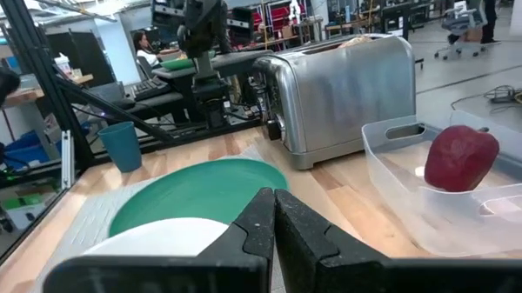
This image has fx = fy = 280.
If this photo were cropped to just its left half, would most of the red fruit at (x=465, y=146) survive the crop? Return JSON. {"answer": "no"}
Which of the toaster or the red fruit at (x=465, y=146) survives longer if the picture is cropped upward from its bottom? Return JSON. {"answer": "the toaster"}
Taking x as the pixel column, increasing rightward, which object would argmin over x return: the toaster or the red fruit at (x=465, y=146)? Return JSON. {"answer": "the toaster"}
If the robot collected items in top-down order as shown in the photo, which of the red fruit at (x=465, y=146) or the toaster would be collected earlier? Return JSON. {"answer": "the toaster"}
